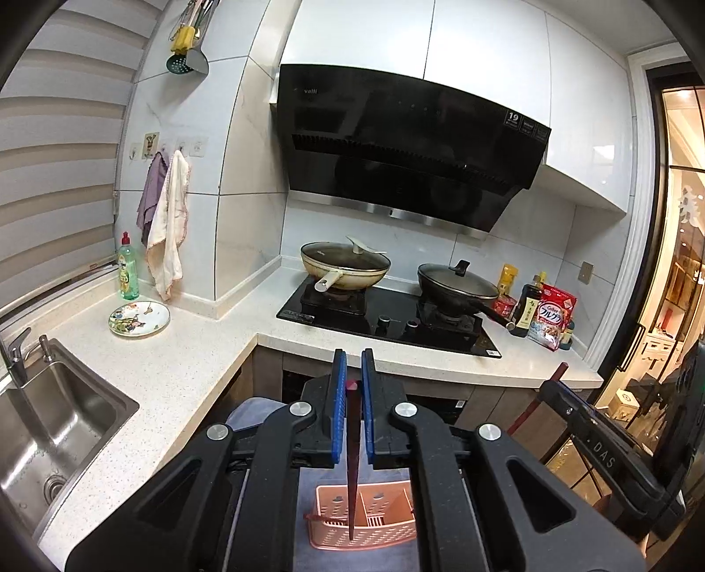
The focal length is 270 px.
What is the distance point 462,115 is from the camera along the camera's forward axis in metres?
0.658

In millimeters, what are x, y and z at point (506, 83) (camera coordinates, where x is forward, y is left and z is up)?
(585, -495, 654)

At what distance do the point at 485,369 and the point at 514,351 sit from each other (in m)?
0.240

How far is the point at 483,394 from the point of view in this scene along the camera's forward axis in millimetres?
756

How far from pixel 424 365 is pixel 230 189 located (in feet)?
2.401

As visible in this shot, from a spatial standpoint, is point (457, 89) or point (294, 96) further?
point (294, 96)

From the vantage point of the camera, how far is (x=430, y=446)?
0.199ft

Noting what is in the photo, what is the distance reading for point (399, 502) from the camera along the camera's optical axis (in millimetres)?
298

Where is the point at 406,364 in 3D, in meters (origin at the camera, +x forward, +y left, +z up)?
(0.714, -0.147, -0.218)

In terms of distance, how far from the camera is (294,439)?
68mm

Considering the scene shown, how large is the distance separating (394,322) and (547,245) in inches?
37.47

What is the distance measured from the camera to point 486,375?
28.00 inches

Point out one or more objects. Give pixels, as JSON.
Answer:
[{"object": "dark red chopstick", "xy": [353, 462]}]

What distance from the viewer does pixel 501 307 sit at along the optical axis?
107.3cm

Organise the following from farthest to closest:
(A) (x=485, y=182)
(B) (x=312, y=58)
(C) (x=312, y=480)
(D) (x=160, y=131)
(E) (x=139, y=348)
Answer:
(A) (x=485, y=182) > (B) (x=312, y=58) > (D) (x=160, y=131) > (E) (x=139, y=348) > (C) (x=312, y=480)

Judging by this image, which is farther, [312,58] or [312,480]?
[312,58]

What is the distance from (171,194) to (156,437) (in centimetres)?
59.5

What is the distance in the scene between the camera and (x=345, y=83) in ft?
2.135
